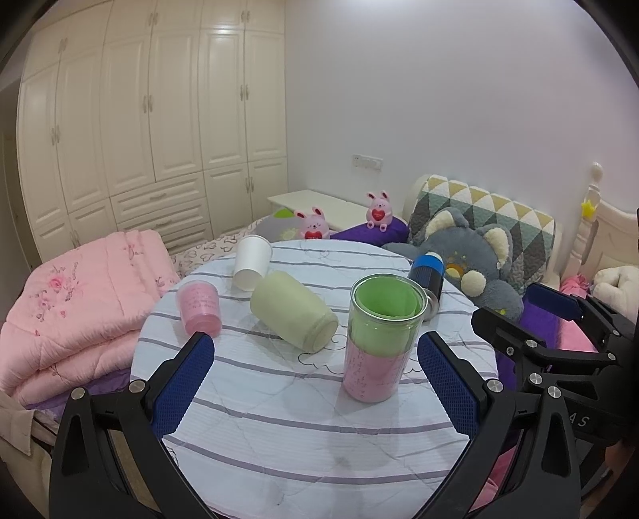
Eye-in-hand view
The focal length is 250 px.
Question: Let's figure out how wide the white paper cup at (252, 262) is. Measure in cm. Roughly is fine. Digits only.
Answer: 6

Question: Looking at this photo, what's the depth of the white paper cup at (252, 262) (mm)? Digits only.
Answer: 404

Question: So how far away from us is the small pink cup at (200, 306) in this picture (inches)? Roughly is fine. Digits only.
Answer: 12

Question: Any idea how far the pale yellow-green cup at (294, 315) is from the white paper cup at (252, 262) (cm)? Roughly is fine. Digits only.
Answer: 15

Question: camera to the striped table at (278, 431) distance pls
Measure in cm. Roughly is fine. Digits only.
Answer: 21

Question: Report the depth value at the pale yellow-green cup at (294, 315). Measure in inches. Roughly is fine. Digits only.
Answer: 11

